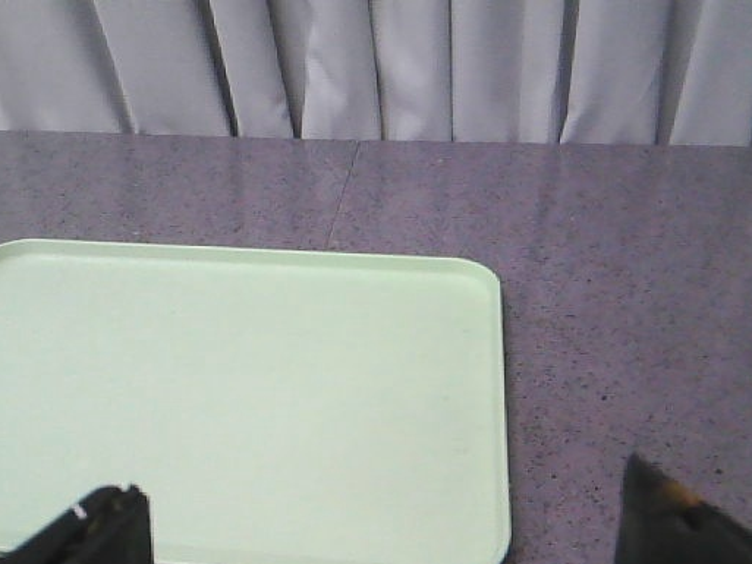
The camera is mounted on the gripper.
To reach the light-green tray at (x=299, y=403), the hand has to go left.
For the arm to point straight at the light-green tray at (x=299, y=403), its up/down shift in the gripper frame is 0.11 m down.
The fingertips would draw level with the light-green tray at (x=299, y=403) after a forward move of 0.27 m.
